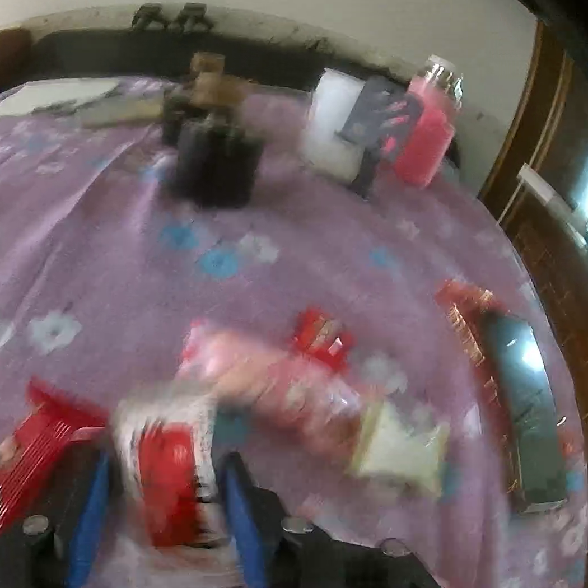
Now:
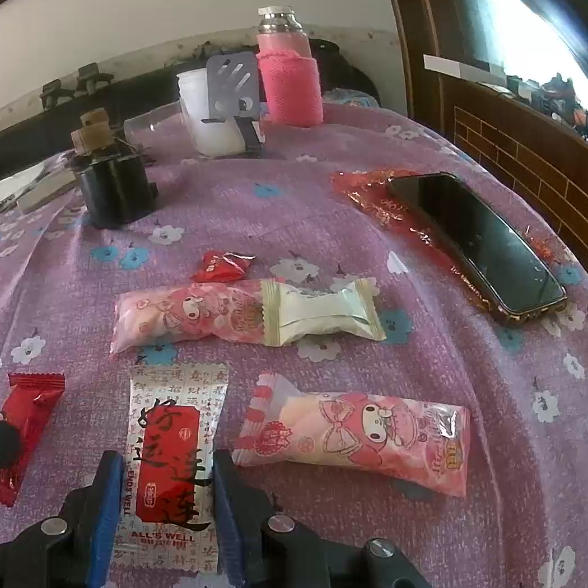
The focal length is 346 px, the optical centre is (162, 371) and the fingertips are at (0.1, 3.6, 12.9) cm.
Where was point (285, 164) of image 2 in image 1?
[393, 226]
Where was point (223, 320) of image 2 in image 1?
[319, 421]
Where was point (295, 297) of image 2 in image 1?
[393, 432]
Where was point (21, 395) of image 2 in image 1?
[44, 422]
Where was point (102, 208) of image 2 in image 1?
[195, 180]
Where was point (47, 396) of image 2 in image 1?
[82, 432]
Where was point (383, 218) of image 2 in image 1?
[473, 351]
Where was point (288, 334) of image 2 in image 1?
[370, 468]
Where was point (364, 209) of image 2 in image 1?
[460, 330]
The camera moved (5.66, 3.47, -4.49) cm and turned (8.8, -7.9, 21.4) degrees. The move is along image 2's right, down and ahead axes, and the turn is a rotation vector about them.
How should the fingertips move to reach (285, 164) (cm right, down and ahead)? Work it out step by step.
Same point in image 1: (393, 226)
Lens distortion: too large to triangulate
Depth by eye: about 24.8 cm
Right of the camera: about 10.7 cm
Down from the camera: about -18.0 cm
Offset = (right, down, depth) - fingertips = (10.7, -18.0, 24.8) - (0.1, 3.6, 12.9) = (10.6, -21.6, 11.9) cm
Would the fingertips close on that exact spot? no
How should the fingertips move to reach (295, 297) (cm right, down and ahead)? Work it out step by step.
Same point in image 1: (393, 432)
Lens distortion: too large to triangulate
Depth by eye: about 15.1 cm
Right of the camera: about 6.2 cm
Down from the camera: about -3.5 cm
Offset = (right, down, depth) - fingertips = (6.2, -3.5, 15.1) - (0.1, 3.6, 12.9) = (6.1, -7.1, 2.2) cm
Would the fingertips close on that exact spot? no
